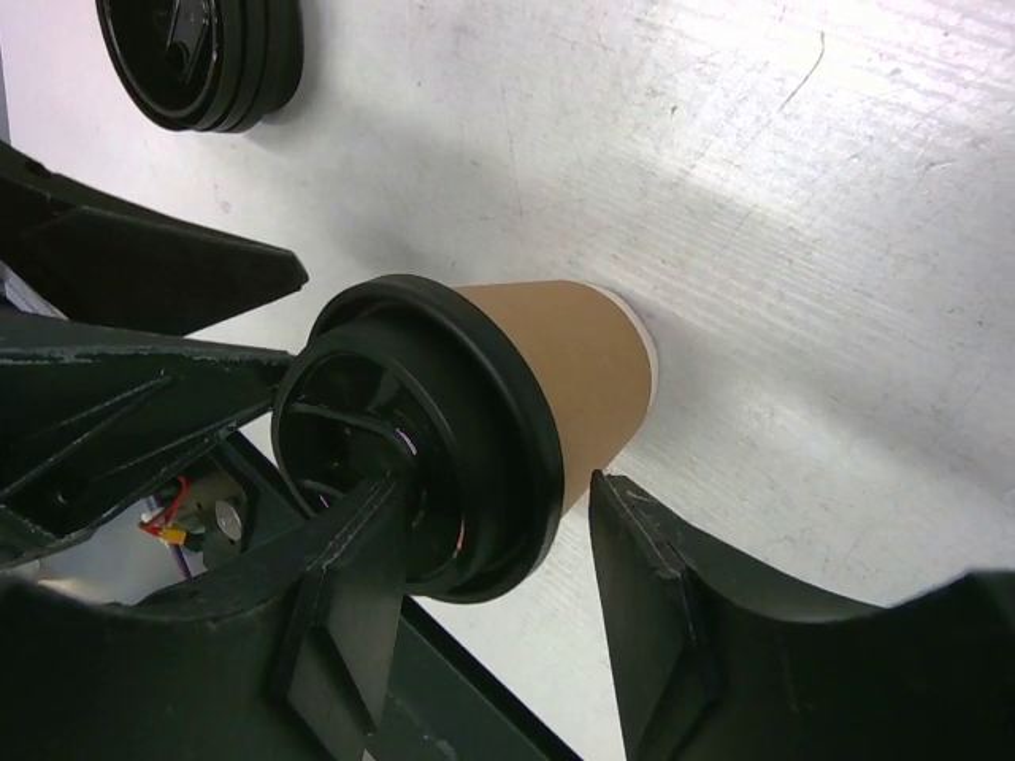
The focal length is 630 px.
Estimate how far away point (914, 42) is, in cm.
15.2
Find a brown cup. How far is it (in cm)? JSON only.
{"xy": [582, 341], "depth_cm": 17.3}
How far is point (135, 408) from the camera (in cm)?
16.2
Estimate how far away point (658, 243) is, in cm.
20.4
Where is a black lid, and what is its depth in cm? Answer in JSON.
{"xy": [202, 64], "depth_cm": 26.6}
